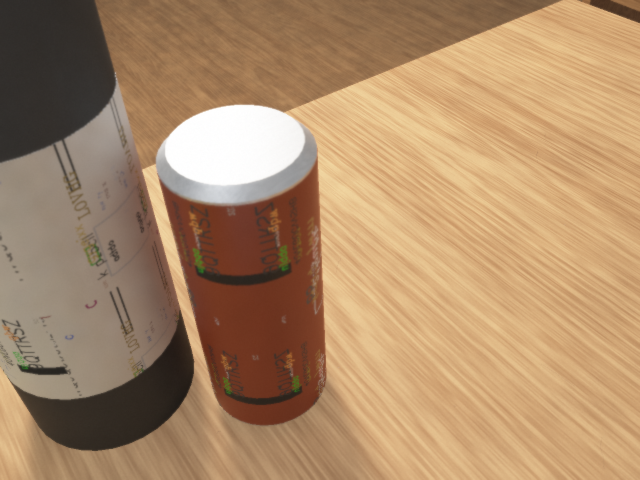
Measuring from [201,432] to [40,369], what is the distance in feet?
0.254

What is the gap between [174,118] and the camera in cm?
173.3

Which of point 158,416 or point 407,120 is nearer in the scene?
point 158,416

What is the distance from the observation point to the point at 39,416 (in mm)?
262

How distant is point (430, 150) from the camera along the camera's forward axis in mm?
427

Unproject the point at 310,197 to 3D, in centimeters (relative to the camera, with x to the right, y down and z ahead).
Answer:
(-0.3, -1.4, 20.5)

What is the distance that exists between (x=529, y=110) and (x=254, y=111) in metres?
0.304

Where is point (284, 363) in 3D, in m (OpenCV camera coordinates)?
(-0.014, 0.048, 0.246)

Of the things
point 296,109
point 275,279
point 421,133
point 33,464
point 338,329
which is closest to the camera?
point 275,279

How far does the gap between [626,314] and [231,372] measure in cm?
20.3

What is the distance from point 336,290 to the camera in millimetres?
336

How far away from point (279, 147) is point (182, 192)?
3.4 centimetres

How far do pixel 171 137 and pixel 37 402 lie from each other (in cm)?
12.5

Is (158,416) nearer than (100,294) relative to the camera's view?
No

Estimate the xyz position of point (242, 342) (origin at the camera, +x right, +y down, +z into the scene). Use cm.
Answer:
(-2.9, 3.8, 23.4)

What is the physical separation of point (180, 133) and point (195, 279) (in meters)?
0.050

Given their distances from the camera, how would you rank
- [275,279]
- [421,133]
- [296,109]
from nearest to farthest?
[275,279] → [421,133] → [296,109]

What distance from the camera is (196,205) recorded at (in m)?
0.191

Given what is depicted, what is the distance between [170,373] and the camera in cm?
27.1

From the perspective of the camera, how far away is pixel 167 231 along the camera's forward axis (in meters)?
0.375

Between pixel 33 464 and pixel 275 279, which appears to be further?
pixel 33 464

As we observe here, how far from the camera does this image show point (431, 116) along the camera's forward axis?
458 mm

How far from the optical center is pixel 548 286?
0.334 meters
